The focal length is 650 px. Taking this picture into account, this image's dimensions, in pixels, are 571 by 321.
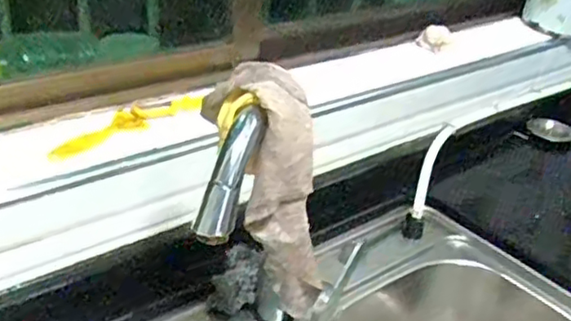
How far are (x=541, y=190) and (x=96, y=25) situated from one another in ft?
2.499

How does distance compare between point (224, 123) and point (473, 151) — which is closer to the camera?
point (224, 123)

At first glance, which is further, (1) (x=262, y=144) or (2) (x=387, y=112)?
(2) (x=387, y=112)

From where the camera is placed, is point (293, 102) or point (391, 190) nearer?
point (293, 102)

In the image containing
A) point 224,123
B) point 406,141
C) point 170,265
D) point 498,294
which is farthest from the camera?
point 406,141

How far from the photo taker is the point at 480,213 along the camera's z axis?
1.155 metres

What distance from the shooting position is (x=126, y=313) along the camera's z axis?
712 millimetres

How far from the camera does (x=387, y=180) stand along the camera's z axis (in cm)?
93.5

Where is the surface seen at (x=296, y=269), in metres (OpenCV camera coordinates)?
(0.010, 0.095, 0.567)

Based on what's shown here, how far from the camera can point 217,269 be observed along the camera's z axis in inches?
29.26

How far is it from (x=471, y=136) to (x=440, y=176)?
0.084 meters

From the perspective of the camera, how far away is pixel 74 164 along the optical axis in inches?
27.34

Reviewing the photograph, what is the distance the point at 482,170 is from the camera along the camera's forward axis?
1087 mm

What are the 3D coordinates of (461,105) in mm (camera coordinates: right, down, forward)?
(278, -86, 1023)

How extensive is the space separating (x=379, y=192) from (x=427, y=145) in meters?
0.133

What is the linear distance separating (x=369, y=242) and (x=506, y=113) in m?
0.406

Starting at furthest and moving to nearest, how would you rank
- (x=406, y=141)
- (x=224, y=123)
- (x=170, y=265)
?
(x=406, y=141) → (x=170, y=265) → (x=224, y=123)

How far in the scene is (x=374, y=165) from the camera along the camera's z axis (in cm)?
94.4

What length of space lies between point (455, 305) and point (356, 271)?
6.67 inches

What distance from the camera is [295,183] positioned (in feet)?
1.762

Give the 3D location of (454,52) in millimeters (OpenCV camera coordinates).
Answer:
(278, -177, 1063)

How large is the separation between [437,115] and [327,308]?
1.418 feet

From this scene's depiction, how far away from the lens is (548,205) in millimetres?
1124
